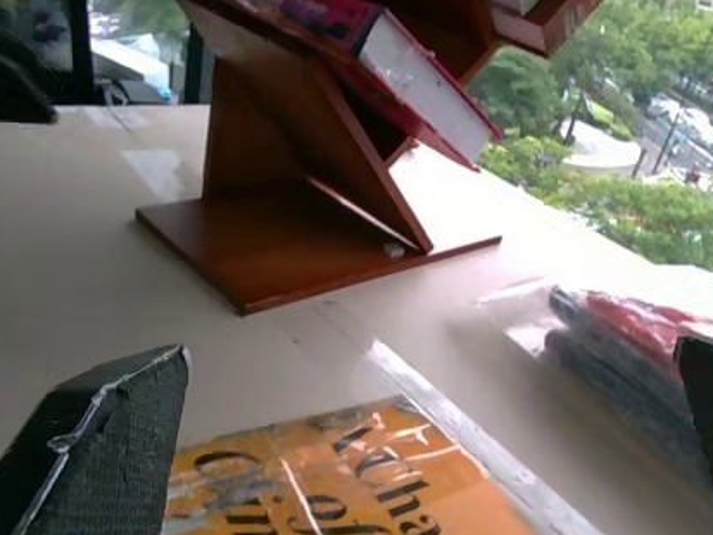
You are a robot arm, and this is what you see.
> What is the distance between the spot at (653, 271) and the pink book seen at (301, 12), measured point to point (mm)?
My estimate is 355 millimeters.
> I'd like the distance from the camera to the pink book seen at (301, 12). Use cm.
36.9 centimeters.
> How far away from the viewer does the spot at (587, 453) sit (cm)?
Looks like 39.6 centimeters.
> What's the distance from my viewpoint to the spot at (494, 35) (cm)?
It's about 51.4 centimeters away.
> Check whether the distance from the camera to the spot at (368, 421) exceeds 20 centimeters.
Yes
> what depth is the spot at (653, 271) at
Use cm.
54.9 centimeters, roughly.
